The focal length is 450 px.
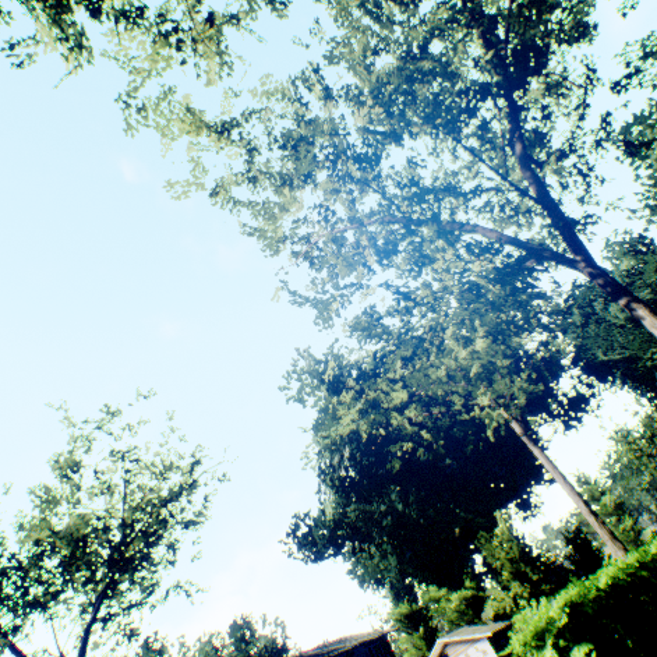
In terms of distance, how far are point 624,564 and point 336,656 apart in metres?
35.0

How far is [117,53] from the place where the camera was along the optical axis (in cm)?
1166

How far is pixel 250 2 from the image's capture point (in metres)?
8.94

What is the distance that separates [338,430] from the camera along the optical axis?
39349mm

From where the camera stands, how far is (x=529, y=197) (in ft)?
49.1

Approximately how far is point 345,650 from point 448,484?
1528 centimetres

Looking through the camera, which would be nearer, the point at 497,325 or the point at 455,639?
the point at 497,325

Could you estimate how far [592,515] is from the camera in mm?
24153

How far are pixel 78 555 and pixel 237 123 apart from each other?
34701mm

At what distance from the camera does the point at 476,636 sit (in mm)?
50518

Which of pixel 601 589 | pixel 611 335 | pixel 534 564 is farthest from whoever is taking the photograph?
pixel 611 335

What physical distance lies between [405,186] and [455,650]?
5437cm

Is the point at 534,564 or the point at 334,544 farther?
the point at 334,544

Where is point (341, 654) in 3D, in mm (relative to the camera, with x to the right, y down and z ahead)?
(1094, 26348, 39164)

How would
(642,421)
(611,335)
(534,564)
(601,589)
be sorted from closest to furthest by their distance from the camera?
(601,589) < (534,564) < (611,335) < (642,421)

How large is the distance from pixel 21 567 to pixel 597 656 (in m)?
35.9

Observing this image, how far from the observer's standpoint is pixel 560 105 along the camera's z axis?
18.8m

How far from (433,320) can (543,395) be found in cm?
3529

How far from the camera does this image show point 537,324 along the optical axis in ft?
98.7

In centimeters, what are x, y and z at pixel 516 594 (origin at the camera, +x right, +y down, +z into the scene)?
(607, 842, 1513)

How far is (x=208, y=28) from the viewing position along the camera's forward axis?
443 inches

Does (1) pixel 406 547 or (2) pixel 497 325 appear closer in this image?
(2) pixel 497 325

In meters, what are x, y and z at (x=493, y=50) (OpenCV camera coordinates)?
(5.73, -9.69, 14.60)
